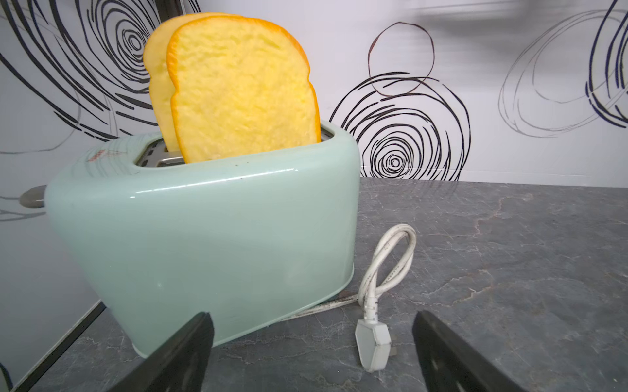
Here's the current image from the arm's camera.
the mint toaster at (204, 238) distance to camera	0.14 metres
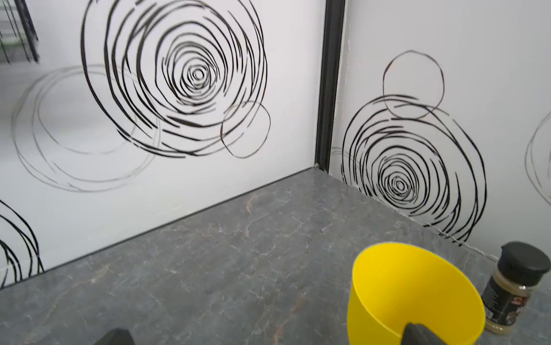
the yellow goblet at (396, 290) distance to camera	0.24 metres
